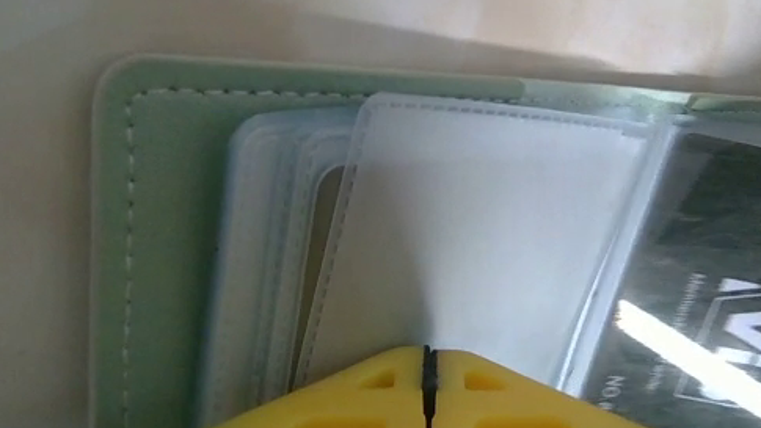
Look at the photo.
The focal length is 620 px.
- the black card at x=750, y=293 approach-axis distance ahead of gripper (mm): 30
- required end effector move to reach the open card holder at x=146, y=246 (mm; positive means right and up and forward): -32, 32, -12
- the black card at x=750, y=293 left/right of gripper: right
